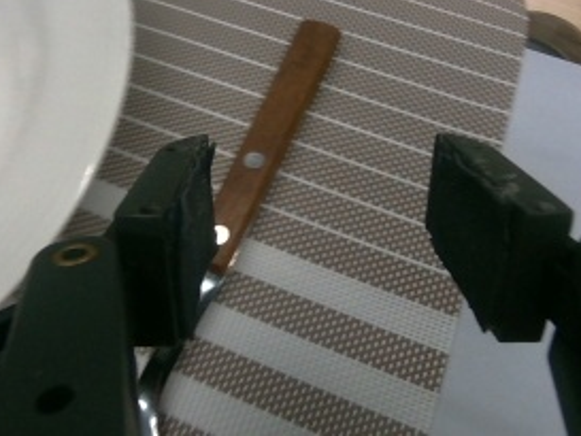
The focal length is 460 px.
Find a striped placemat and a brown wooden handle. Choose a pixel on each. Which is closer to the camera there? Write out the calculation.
Striped placemat: pixel (316, 356), depth ≈ 13.9 cm
Brown wooden handle: pixel (307, 60), depth ≈ 16.7 cm
Compare the depths: 13.9 < 16.7
Closer to the camera: striped placemat
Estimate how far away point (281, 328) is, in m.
0.142
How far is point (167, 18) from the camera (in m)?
0.186
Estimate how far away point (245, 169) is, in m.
0.151
